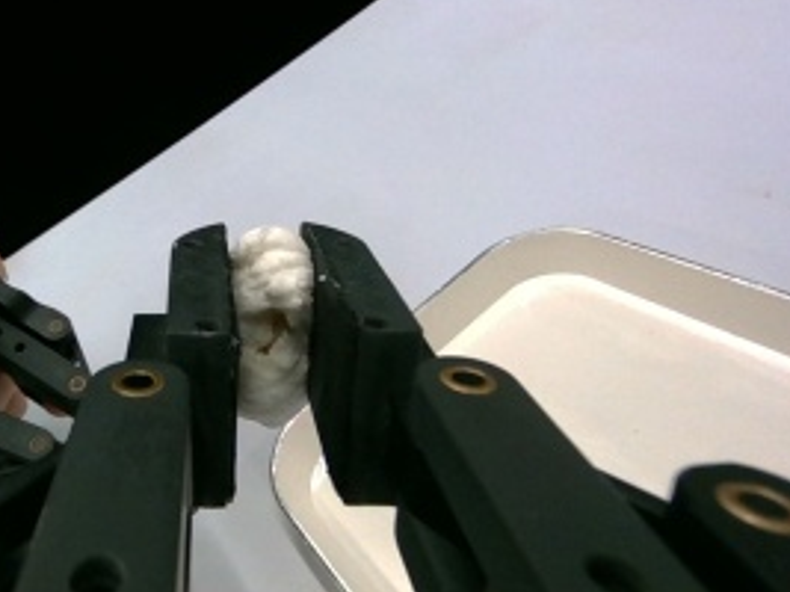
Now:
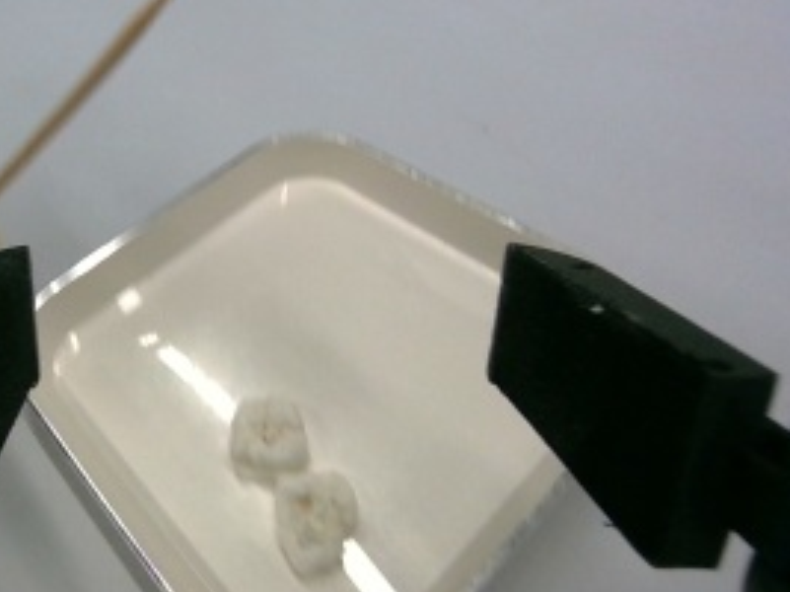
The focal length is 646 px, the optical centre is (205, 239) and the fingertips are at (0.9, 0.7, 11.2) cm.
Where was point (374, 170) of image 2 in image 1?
[624, 260]
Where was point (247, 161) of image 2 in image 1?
[478, 267]
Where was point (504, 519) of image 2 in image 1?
out of view
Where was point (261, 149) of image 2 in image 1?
[493, 254]
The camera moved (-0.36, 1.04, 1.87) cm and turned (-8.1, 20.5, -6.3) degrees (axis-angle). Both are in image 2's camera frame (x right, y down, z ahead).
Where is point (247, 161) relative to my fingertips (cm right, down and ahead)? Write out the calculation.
Same point in image 1: (478, 267)
Lens distortion: small
With the camera's turn undone = (478, 267) rotated by (8.1, -20.5, 6.3) degrees = (233, 191)
Shift in y = 191 - 161 = 30 px
Pixels from centre = 191 - 239 = -48 px
Depth = (focal length · move down - pixels from centre · move ahead) / shift = (646 · 1.04 - (-48) · 1.87) / 30 = (671.84 - (-89.76)) / 30 = 761.6 / 30 = 25.4 cm
Right of the camera = (x - centre x) · depth / focal length = (247 - 205) · 25.4 / 646 = 1.7 cm
Down from the camera = (y - centre y) · depth / focal length = (161 - 239) · 25.4 / 646 = -3.1 cm
From the fingertips = (right, down, depth) - fingertips = (1.7, -3.1, 25.4) - (0.9, 0.7, 11.2) = (0.8, -3.8, 14.2) cm
Between the fingers? no
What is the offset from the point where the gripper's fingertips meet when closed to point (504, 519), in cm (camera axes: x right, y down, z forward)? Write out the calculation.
Same point in image 1: out of view, so can't triangulate
Estimated depth ≈ 15.4 cm
Right of the camera = (x - centre x) · depth / focal length = (504 - 205) · 15.4 / 646 = 7.1 cm
Down from the camera = (y - centre y) · depth / focal length = (519 - 239) · 15.4 / 646 = 6.7 cm
From the fingertips = (right, down, depth) - fingertips = (7.1, 6.7, 15.4) - (0.9, 0.7, 11.2) = (6.2, 6.0, 4.2) cm
Between the fingers? no
